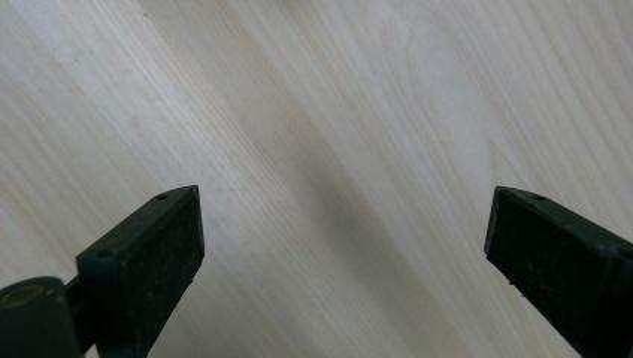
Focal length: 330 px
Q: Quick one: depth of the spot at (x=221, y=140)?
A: 16.0 cm.
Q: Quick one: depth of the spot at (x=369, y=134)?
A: 16.3 cm.
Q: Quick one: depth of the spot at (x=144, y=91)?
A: 15.5 cm.
